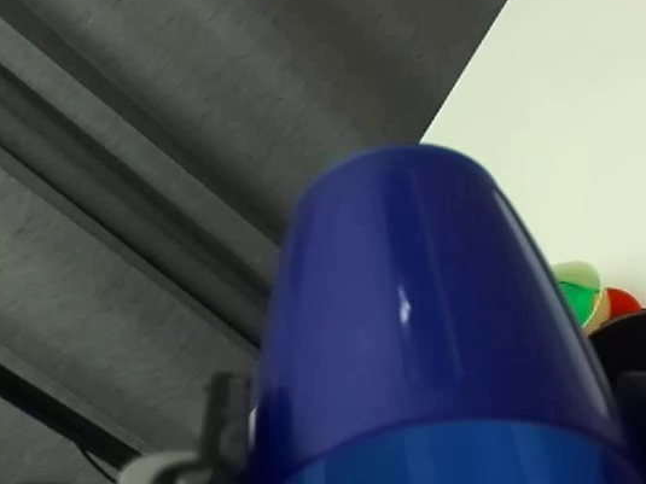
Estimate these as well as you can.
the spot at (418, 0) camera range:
1.54 m
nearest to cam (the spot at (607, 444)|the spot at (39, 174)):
the spot at (607, 444)
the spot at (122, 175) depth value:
1.23 m
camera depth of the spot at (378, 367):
0.14 m
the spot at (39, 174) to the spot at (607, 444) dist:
1.11 m
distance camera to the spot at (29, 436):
1.22 m
